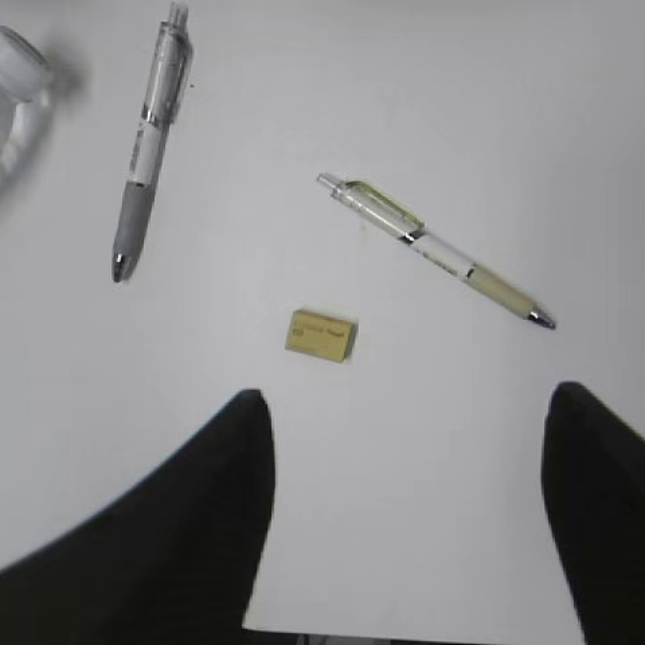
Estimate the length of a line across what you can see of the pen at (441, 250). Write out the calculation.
Real size ≈ 14.6 cm
Edges: (323, 173), (555, 324)
Apparent size = √((555 − 323)² + (324 − 173)²) = 277 px
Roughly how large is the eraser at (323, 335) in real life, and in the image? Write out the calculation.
Real size ≈ 3.5 cm
Edges: (289, 327), (353, 343)
Apparent size = √((353 − 289)² + (343 − 327)²) = 66 px
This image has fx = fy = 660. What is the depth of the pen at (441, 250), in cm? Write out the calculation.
Depth = focal length × real size ÷ apparent size = 660 × 14.6 ÷ 277 = 34.8 cm
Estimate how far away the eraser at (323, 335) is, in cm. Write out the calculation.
Depth = focal length × real size ÷ apparent size = 660 × 3.5 ÷ 66 = 35.0 cm
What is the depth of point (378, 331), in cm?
35.7
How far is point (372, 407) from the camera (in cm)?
36.3
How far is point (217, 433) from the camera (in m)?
0.098
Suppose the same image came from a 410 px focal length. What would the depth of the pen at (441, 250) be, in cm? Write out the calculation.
Depth = focal length × real size ÷ apparent size = 410 × 14.6 ÷ 277 = 21.6 cm
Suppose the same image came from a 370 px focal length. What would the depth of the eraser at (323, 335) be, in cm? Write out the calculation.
Depth = focal length × real size ÷ apparent size = 370 × 3.5 ÷ 66 = 19.6 cm
